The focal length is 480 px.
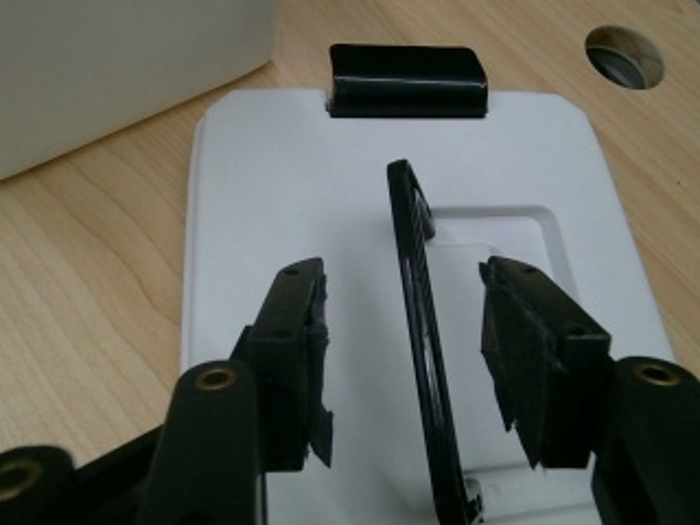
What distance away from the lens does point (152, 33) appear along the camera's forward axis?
18.0cm

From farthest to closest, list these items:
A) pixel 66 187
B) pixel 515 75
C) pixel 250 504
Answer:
pixel 515 75
pixel 66 187
pixel 250 504

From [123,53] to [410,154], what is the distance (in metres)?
0.115

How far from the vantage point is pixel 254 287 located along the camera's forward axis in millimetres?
166

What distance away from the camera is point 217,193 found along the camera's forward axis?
179mm

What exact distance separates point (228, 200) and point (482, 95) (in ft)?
0.368

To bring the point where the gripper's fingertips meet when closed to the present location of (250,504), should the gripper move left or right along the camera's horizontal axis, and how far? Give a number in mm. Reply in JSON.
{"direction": "left", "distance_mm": 23}

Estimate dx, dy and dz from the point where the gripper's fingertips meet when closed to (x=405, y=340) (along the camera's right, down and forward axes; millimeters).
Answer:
(7, 20, 51)

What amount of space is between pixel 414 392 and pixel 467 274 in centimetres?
5.0

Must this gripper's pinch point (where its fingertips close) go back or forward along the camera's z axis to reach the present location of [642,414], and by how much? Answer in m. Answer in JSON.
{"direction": "back", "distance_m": 0.052}

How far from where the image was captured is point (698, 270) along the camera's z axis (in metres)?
0.219

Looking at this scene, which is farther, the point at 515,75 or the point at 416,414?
the point at 515,75

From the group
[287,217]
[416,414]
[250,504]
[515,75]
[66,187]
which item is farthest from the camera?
[515,75]

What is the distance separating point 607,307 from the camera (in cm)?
17.8

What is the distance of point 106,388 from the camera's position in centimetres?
17.3

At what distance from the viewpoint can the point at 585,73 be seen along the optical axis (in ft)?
0.853

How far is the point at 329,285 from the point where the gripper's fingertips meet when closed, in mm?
60

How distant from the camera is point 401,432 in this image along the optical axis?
15.1 centimetres

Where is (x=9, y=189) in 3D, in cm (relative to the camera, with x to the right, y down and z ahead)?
(-13.9, -3.0, 19.8)

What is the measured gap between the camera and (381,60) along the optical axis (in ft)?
0.646

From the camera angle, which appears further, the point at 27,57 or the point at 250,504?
the point at 27,57

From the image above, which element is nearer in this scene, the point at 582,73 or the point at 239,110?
the point at 239,110

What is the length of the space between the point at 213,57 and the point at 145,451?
0.183 meters

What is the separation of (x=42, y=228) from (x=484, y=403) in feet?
0.599

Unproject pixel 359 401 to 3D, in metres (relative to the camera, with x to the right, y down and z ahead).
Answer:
(0.003, 0.045, 0.154)

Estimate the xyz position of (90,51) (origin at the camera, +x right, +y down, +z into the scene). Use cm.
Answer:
(-9.2, -7.5, 17.2)

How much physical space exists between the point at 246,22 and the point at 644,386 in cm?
20.1
